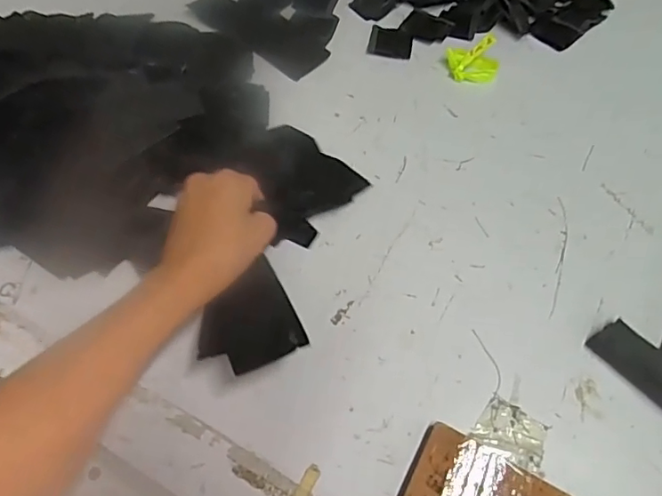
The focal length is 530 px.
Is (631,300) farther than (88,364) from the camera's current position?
Yes

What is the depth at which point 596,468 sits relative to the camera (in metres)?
0.379

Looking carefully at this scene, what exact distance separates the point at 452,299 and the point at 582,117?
0.901 ft

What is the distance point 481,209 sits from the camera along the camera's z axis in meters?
0.490

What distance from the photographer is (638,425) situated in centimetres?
39.3

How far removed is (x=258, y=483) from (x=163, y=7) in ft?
1.670

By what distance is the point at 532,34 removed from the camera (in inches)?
24.80

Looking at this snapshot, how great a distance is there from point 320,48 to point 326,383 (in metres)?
0.374

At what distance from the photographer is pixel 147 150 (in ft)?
1.539

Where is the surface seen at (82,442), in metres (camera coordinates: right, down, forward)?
(-0.128, 0.100, 0.275)

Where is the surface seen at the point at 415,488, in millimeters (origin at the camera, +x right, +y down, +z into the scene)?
(56, 160, 352)

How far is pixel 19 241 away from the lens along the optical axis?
1.436 ft

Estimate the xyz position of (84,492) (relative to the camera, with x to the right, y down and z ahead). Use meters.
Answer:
(-0.160, 0.158, 0.346)

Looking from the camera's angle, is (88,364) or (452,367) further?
(452,367)

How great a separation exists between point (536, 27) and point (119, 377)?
1.975ft

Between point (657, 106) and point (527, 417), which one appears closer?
point (527, 417)

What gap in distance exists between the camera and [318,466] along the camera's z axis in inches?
14.42

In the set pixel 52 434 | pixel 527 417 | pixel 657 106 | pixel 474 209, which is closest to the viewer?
pixel 52 434

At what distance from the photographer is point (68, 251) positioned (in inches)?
17.15

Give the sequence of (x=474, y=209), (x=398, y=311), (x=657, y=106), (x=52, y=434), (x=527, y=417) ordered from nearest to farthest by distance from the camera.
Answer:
(x=52, y=434), (x=527, y=417), (x=398, y=311), (x=474, y=209), (x=657, y=106)

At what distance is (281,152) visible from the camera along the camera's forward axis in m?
0.500

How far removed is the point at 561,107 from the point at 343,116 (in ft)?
0.780

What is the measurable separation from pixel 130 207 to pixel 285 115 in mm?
176
